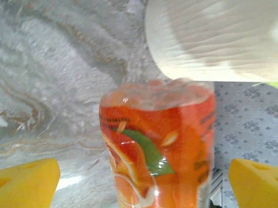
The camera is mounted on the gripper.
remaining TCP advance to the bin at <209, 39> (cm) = 20.3
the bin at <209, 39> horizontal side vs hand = right
